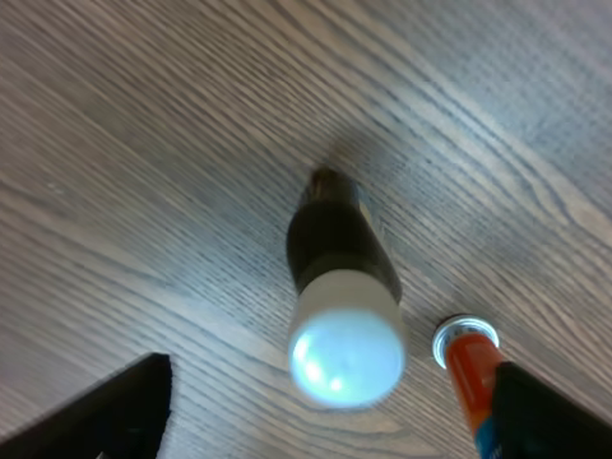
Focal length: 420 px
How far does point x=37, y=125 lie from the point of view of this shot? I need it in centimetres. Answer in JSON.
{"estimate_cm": 20}
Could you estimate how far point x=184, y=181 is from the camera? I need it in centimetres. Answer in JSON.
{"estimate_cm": 20}
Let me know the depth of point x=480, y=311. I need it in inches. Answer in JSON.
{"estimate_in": 8}
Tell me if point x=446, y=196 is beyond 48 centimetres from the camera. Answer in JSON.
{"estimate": false}
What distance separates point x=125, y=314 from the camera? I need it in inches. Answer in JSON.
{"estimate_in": 9}
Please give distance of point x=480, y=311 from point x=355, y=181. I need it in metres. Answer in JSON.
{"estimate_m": 0.10}
